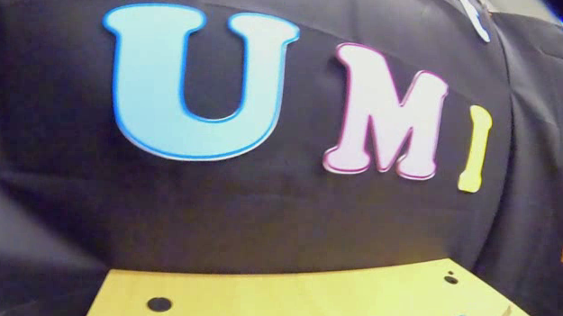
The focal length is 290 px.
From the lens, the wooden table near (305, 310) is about 54.1 cm away.
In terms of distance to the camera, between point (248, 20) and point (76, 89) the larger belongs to point (248, 20).
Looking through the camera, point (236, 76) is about 48.8 cm away.
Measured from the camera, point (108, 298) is 41.7 cm away.
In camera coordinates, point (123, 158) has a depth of 46.1 cm.
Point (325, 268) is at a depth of 67.9 cm.
